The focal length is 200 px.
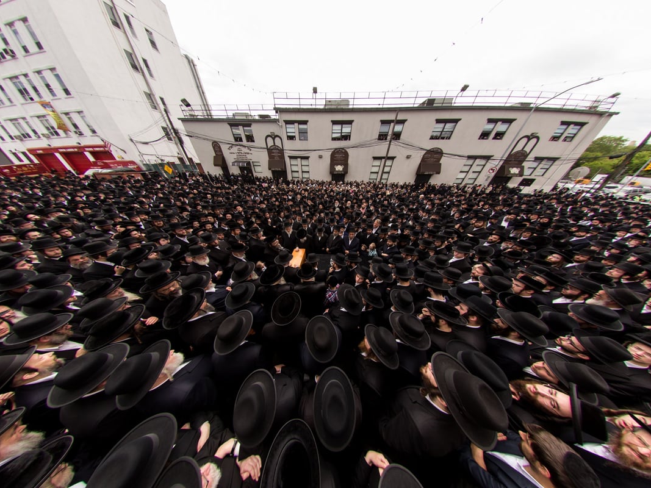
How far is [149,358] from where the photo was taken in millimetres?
2190

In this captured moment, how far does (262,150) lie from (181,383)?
1980 cm

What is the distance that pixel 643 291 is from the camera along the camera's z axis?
4700 mm

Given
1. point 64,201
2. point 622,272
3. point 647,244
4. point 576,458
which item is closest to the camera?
point 576,458

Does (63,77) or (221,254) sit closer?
(221,254)

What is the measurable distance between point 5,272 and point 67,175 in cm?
2308

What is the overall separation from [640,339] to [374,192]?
13849 millimetres

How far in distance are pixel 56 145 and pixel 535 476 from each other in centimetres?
3794

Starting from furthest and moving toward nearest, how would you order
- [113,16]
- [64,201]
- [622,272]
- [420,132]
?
[113,16] → [420,132] → [64,201] → [622,272]

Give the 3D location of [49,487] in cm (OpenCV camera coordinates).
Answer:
(-233, 205, 170)

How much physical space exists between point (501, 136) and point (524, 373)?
74.2 ft

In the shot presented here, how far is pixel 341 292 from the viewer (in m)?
3.71

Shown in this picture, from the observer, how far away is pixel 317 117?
55.7 feet

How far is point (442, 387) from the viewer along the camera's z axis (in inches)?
80.8

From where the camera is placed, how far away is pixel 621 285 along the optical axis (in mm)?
5028

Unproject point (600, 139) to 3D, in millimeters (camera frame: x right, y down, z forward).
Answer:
(63245, -24135, 45905)

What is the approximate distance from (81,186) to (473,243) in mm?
24495

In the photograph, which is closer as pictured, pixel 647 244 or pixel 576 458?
pixel 576 458

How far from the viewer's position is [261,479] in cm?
187

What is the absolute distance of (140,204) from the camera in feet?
34.5

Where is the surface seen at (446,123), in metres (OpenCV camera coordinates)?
(10.39, -10.40, 17.12)

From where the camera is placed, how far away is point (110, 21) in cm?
1991

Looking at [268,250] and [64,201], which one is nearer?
[268,250]
